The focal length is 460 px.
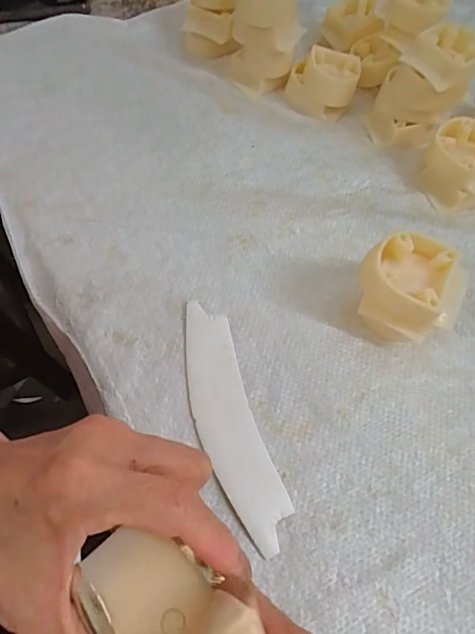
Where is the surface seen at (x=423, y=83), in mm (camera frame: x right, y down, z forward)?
(149, -188, 367)

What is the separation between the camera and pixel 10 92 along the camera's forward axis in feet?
1.364

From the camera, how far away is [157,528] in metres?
0.163

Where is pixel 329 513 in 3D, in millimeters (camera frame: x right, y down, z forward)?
(52, 110, 255)

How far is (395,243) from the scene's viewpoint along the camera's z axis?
0.278 meters

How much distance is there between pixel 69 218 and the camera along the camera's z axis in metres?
0.343

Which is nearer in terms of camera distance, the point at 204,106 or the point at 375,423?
the point at 375,423

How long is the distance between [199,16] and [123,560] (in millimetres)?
460

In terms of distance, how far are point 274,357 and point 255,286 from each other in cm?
5.7

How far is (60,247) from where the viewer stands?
335 mm

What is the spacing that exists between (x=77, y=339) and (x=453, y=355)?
0.253 m

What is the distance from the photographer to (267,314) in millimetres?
319

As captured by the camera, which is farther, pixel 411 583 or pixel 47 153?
pixel 47 153

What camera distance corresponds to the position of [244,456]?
0.875ft

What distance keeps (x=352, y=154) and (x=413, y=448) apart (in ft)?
0.827

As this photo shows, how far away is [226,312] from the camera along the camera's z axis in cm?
31.8

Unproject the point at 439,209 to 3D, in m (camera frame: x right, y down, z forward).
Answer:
(0.164, -0.087, 0.371)

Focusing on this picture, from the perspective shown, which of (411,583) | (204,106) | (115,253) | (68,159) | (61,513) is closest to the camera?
(61,513)

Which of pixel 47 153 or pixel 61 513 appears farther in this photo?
pixel 47 153

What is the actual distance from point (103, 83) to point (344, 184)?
0.764ft

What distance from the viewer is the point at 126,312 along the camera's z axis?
0.311m

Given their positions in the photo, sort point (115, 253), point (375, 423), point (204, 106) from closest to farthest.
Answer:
point (375, 423) → point (115, 253) → point (204, 106)

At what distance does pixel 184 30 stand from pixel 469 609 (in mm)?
505
